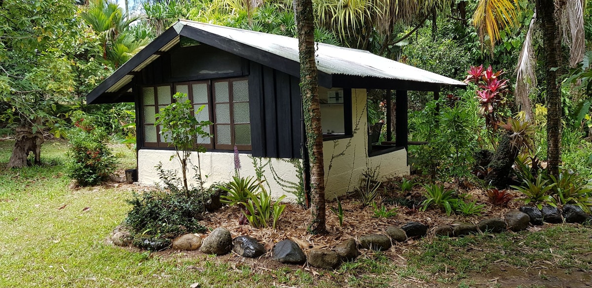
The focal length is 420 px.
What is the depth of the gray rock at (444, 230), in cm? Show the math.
Edges: (433, 230), (453, 232)
Real size ≈ 23.8 cm
Apparent size = sqrt((453 - 433)^2 + (232 - 230)^2) = 20 px
Distance = focal length * real size / apparent size = 420 * 23.8 / 20 = 499.8 cm
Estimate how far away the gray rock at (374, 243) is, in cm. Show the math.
Edges: (358, 240), (391, 244)
Real size ≈ 38.0 cm
Apparent size = sqrt((391 - 358)^2 + (244 - 240)^2) = 33 px
Distance = focal length * real size / apparent size = 420 * 38.0 / 33 = 483.6 cm
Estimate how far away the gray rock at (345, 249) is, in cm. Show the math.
Edges: (335, 251), (354, 239)
Real size ≈ 24.0 cm
Apparent size = sqrt((354 - 335)^2 + (251 - 239)^2) = 22 px
Distance = focal length * real size / apparent size = 420 * 24.0 / 22 = 458.2 cm
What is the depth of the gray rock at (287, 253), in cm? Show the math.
Edges: (271, 255), (305, 255)
Real size ≈ 35.3 cm
Apparent size = 305 - 271 = 34 px
Distance = focal length * real size / apparent size = 420 * 35.3 / 34 = 436.1 cm
